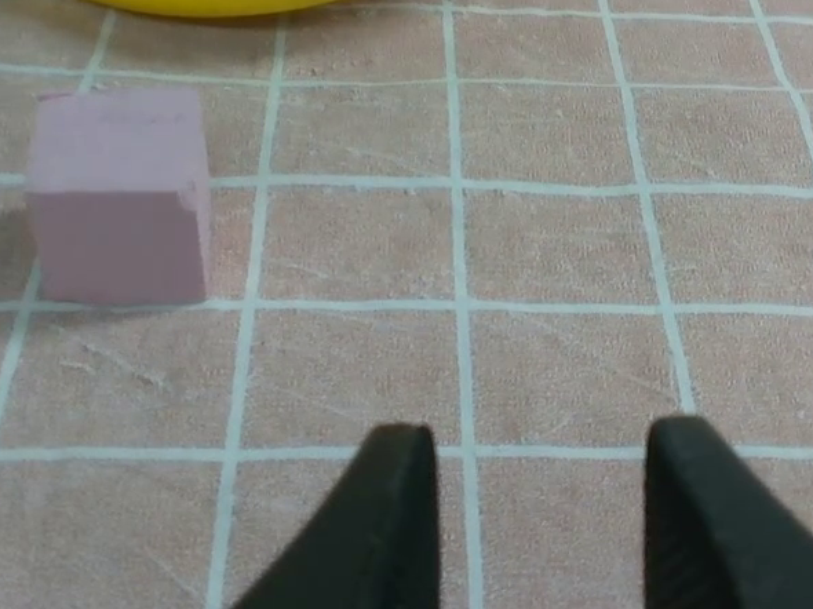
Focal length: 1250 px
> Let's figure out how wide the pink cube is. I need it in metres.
About 0.036 m
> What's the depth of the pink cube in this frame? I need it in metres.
About 0.259 m
